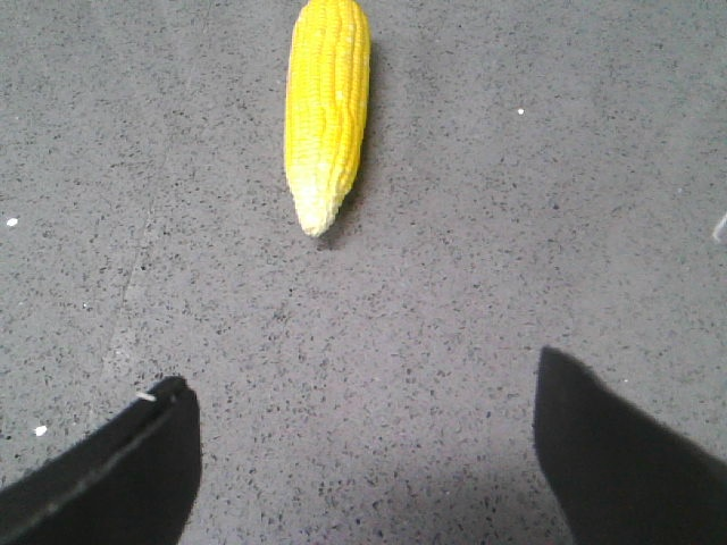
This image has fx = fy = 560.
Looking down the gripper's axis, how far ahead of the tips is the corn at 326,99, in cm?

23.0

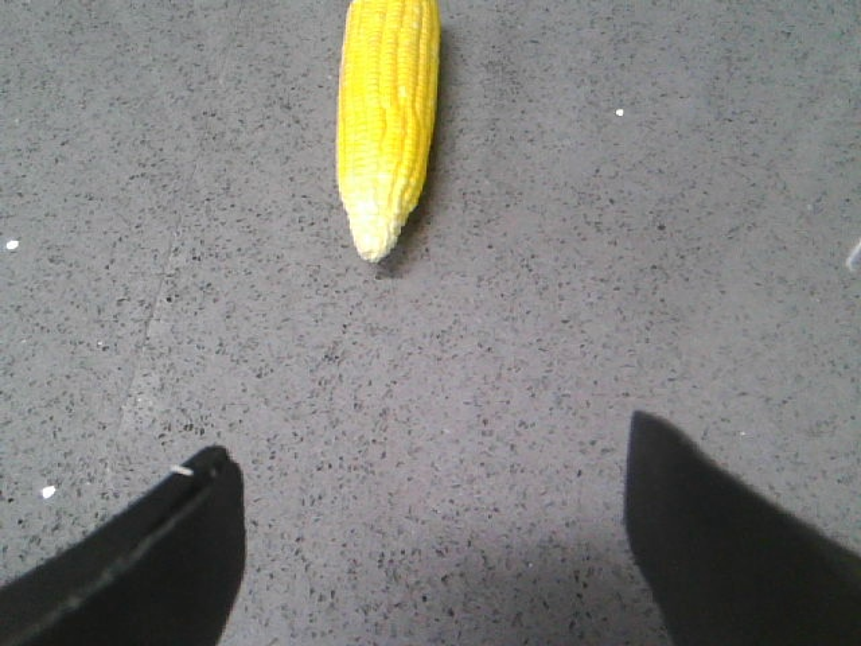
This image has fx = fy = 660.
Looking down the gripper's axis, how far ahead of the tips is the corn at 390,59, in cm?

24.8

